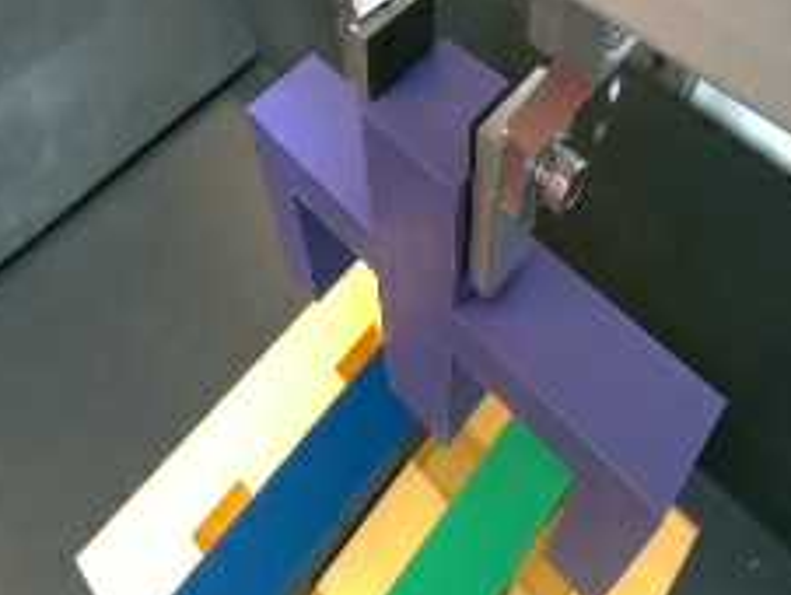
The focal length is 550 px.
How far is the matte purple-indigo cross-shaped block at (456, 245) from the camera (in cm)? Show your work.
Actual size ≈ 16.0 cm
Opposite edges: (304, 65), (670, 498)
Size in the image = √((670 - 304)² + (498 - 65)²) = 567 px
Depth = focal length · actual size / size in the image = 550 · 16.0 / 567 = 15.5 cm
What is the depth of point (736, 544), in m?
0.334
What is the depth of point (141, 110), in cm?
46.8
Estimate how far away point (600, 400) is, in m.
0.140
